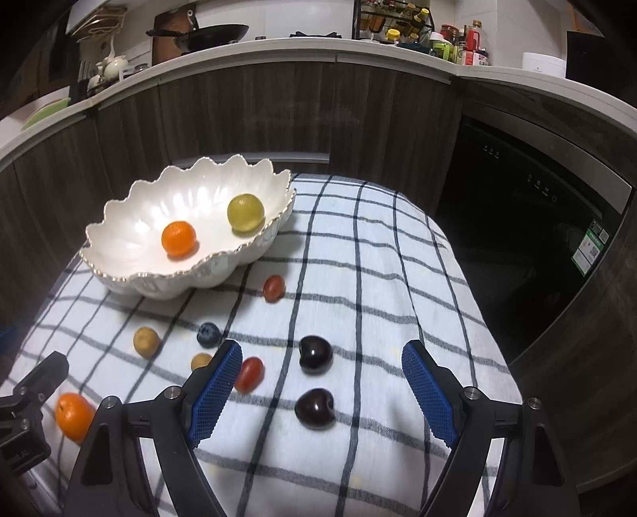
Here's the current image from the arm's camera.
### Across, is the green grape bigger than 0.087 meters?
no

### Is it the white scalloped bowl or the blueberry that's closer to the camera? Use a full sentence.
Comparing the white scalloped bowl and the blueberry, the smaller distance from the camera belongs to the blueberry.

